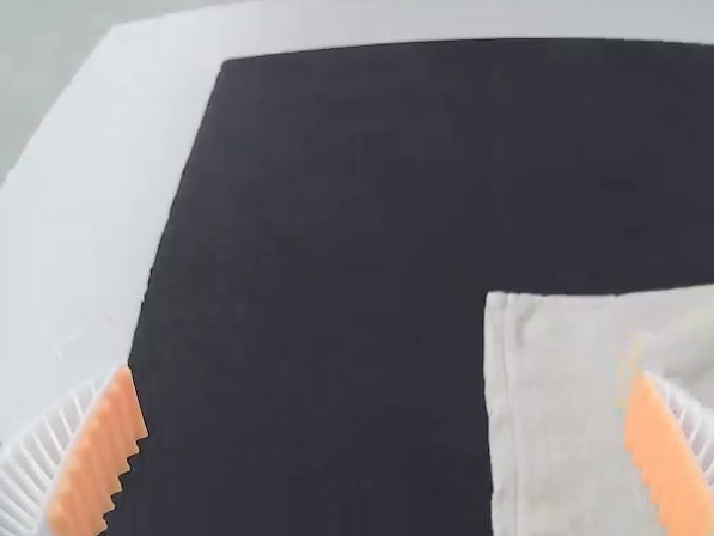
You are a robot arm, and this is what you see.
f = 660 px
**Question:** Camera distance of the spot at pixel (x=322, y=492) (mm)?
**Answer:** Its depth is about 369 millimetres.

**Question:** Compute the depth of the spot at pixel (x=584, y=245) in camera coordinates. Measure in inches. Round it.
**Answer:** It's 19 inches away.

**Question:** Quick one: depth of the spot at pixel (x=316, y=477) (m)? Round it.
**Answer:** Looks like 0.38 metres.

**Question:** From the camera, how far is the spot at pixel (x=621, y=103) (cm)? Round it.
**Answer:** Roughly 64 centimetres from the viewpoint.

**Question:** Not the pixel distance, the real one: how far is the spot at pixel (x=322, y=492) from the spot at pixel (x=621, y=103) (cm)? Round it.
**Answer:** That's roughly 51 centimetres.

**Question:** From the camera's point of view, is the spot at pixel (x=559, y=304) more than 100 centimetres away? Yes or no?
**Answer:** no

